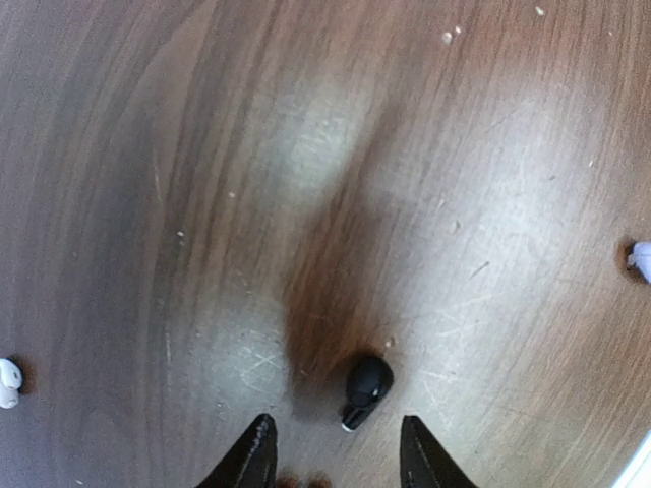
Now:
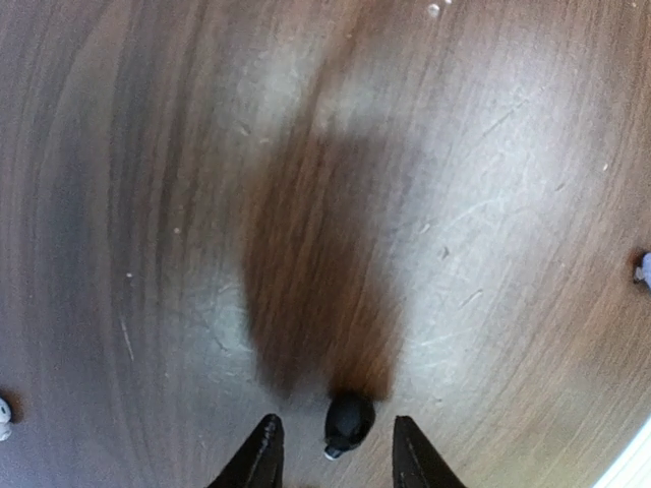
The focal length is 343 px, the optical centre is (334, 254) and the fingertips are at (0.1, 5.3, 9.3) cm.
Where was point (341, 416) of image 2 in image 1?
[362, 378]
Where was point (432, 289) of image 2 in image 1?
[446, 258]
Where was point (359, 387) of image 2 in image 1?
[380, 352]
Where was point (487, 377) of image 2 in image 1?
[497, 352]
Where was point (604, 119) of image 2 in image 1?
[587, 124]
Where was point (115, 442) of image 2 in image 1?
[127, 413]
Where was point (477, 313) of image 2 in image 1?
[486, 285]
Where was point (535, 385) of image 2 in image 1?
[542, 366]
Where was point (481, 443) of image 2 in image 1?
[492, 428]
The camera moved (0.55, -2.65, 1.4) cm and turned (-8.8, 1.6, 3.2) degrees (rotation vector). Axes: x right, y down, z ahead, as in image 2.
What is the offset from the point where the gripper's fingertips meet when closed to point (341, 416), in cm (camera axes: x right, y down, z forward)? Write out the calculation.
Same point in image 1: (362, 378)
Lens distortion: large, but it mostly cancels out here
Without the rotation = (362, 378) rotated by (8.8, -1.6, -3.2) degrees = (357, 320)
Parallax in y = 320 - 416 = -96 px
Pixels from centre = 320 - 254 = 66 px
Depth = (focal length · move down - pixels from centre · move ahead) / parallax = (343 · (-2.65) - 66 · 1.4) / (-96) = (-908.95 - 92.4) / (-96) = -1001.35 / (-96) = 10.4 cm
Right of the camera ≈ 0.2 cm
Down from the camera ≈ 5.3 cm
Offset = (right, down, depth) - fingertips = (0.2, 5.3, 10.4) - (0.1, 5.3, 9.3) = (0.1, 0.0, 1.1) cm
Is that point where the fingertips would close? maybe
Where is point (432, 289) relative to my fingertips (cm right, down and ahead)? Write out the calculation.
Same point in image 1: (446, 258)
Lens distortion: small
Without the rotation = (446, 258) rotated by (8.8, -1.6, -3.2) degrees = (435, 199)
Parallax in y = 199 - 289 = -90 px
Pixels from centre = 199 - 254 = -55 px
Depth = (focal length · move down - pixels from centre · move ahead) / parallax = (343 · (-2.65) - (-55) · 1.4) / (-90) = (-908.95 - (-77)) / (-90) = -831.95 / (-90) = 9.2 cm
Right of the camera = (x - centre x) · depth / focal length = (432 - 334) · 9.2 / 343 = 2.6 cm
Down from the camera = (y - centre y) · depth / focal length = (289 - 254) · 9.2 / 343 = 0.9 cm
Offset = (right, down, depth) - fingertips = (2.6, 0.9, 9.2) - (0.1, 5.3, 9.3) = (2.5, -4.4, -0.1) cm
Is that point where the fingertips would close? no
